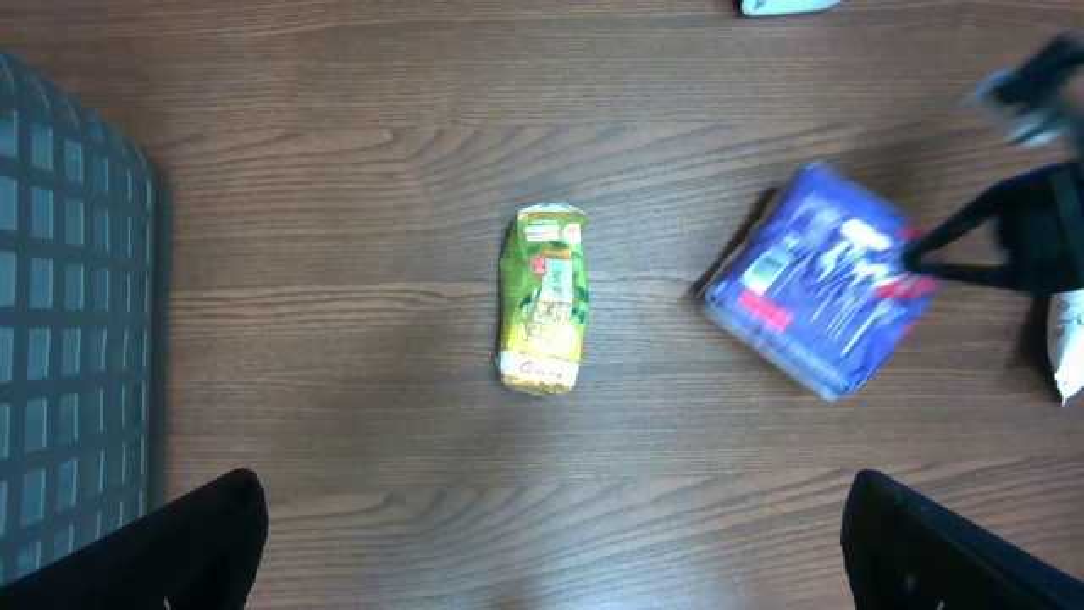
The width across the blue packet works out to 12.3 cm.
